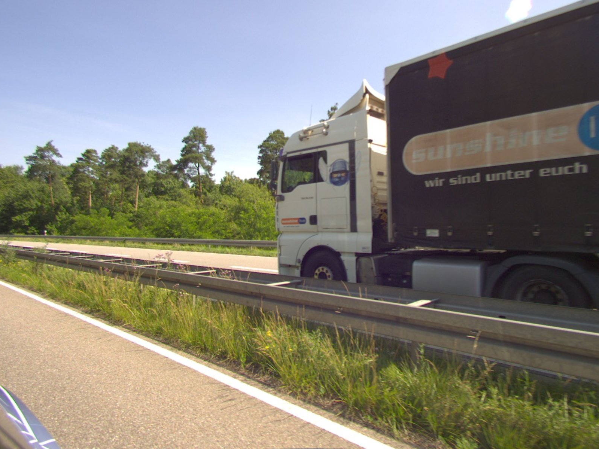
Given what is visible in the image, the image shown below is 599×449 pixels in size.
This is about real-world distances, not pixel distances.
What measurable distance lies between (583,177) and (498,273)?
1.57m

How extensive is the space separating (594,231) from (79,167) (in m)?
87.9

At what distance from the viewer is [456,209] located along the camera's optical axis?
17.3 ft

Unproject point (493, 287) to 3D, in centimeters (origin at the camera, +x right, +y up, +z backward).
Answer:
(269, -84, -506)

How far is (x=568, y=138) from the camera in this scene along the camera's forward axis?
4.29 m

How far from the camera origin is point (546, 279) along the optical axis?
4511mm

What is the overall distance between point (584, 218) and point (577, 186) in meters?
0.37

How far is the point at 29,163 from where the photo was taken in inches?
3220

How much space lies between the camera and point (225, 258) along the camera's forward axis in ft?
60.3

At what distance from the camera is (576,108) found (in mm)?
4238

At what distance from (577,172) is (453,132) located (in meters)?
1.62

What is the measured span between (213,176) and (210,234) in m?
29.8

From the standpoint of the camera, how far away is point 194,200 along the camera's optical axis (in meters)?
52.1

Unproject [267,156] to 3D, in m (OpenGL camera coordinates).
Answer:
(-4.49, 9.23, -52.42)

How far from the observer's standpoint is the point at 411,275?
18.8 feet

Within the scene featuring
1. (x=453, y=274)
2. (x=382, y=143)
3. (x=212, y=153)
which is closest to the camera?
(x=453, y=274)

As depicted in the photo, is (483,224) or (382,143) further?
(382,143)

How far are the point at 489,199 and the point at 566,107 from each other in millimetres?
1781

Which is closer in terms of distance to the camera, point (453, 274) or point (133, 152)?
point (453, 274)

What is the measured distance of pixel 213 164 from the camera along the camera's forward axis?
190ft

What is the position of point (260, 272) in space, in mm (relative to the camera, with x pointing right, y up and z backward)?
(-1283, -1554, -12389)

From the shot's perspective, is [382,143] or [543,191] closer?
[543,191]

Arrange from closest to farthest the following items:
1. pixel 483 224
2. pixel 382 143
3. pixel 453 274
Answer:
1. pixel 483 224
2. pixel 453 274
3. pixel 382 143
